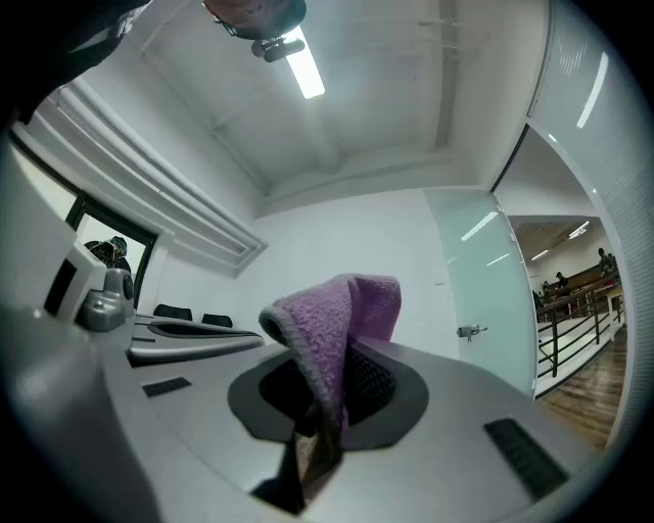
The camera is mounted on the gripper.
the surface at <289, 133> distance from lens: 1.76 m
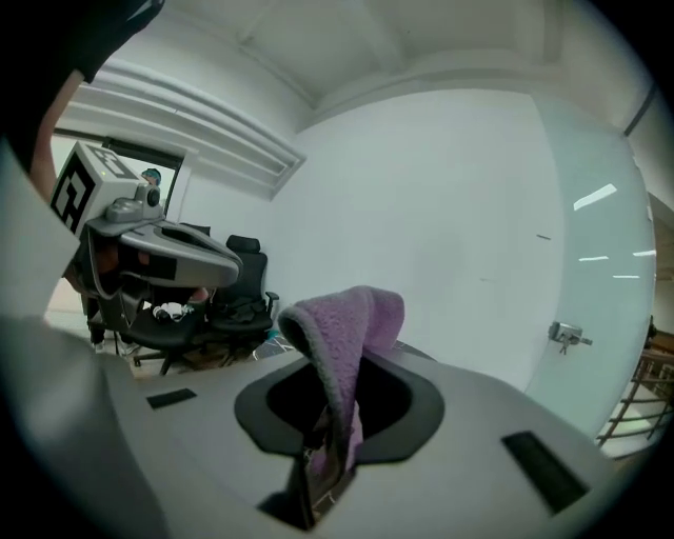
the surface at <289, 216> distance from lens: 1.48 m
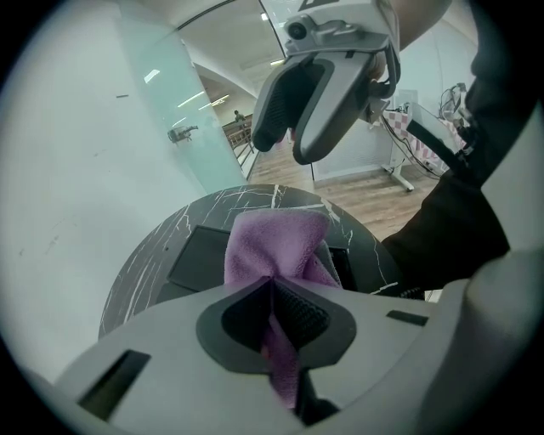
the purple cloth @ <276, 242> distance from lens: 0.13 m
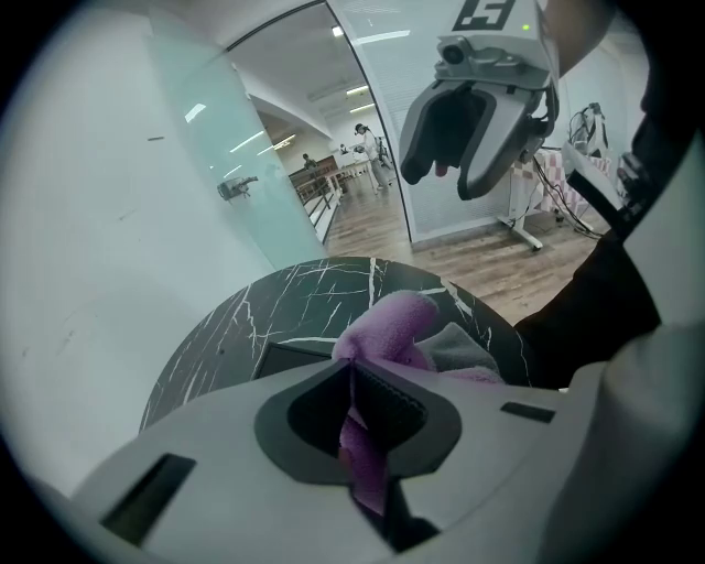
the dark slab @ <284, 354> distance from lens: 0.11 m
